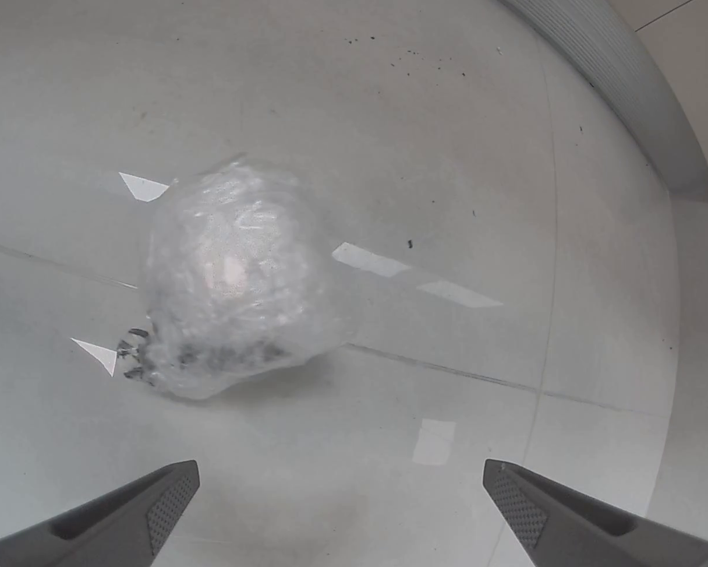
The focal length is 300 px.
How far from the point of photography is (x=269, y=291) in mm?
87

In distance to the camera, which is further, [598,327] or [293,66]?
[598,327]

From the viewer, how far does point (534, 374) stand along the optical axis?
197mm

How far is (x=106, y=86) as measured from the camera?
115mm

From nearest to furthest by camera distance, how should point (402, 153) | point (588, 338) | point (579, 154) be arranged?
point (402, 153) < point (588, 338) < point (579, 154)

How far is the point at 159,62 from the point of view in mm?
127

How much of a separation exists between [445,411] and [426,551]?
0.097 m

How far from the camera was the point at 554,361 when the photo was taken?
0.681ft

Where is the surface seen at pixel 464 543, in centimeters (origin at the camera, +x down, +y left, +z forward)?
(17.8, -8.1, 15.9)

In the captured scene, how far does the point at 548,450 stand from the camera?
19.8 cm

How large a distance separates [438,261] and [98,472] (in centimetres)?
20.9

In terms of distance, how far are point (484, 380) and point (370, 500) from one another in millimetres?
101

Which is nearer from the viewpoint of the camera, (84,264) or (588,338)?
(84,264)

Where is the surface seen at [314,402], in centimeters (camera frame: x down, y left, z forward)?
(5.7, 1.8, 13.7)

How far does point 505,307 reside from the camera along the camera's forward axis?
191 millimetres

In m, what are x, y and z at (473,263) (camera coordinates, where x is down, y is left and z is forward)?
(-0.013, -0.075, 0.185)

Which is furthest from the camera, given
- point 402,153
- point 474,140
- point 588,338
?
point 588,338

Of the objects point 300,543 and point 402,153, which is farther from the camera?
point 402,153

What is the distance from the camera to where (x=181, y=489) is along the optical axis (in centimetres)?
6.6

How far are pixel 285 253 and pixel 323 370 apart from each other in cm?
7.4

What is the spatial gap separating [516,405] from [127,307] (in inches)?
9.37

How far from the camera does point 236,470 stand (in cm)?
11.7

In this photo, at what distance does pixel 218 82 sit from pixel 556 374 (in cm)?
30.1
